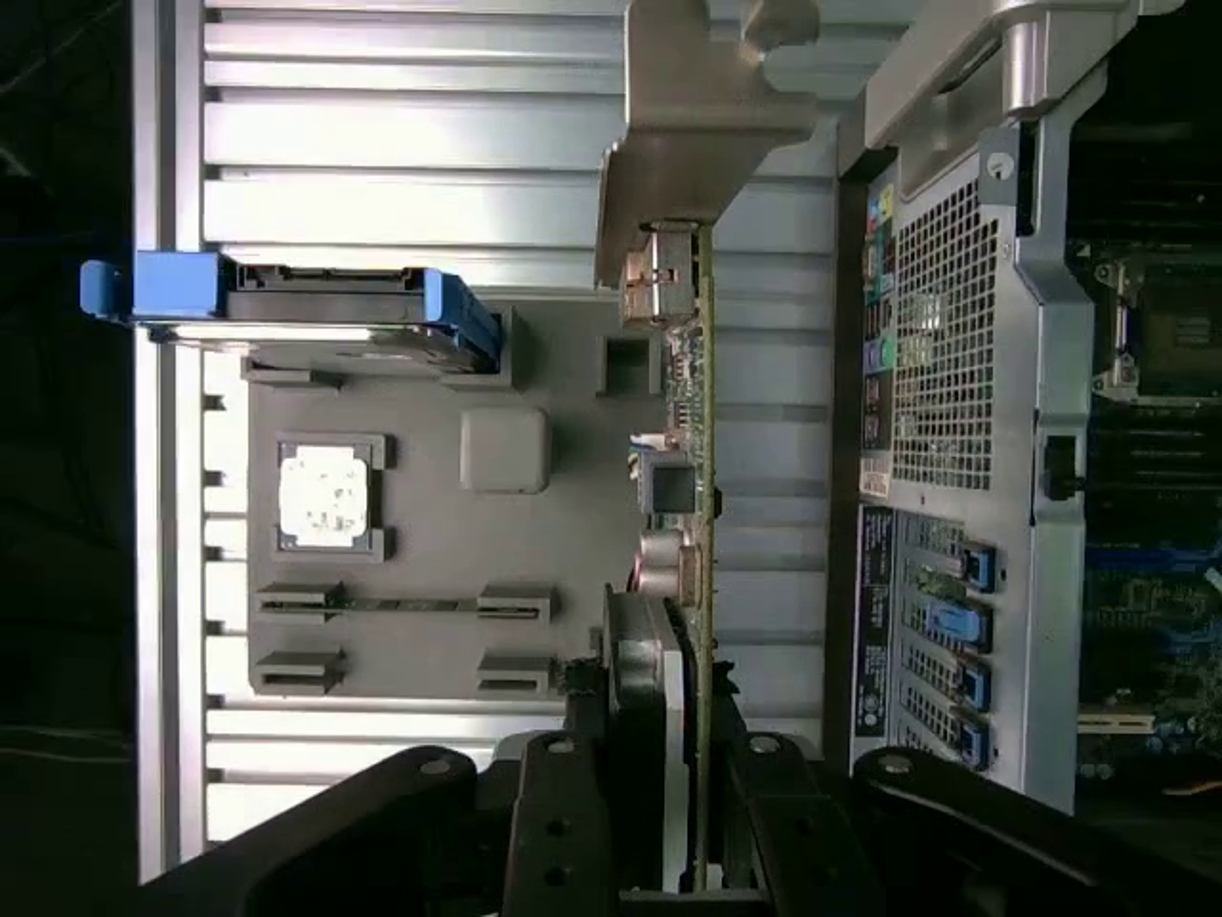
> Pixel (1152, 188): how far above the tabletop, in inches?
0.7 inches
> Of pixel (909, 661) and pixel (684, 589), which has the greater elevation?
pixel (684, 589)
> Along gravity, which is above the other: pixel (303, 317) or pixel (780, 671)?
pixel (303, 317)
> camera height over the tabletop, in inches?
15.5 inches
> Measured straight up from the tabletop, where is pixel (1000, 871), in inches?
12.1 inches
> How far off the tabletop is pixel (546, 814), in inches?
12.1 inches
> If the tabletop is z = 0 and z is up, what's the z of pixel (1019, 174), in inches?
5.9 inches
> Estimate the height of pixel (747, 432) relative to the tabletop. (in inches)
0.0 inches
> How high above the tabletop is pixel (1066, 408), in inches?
6.5 inches
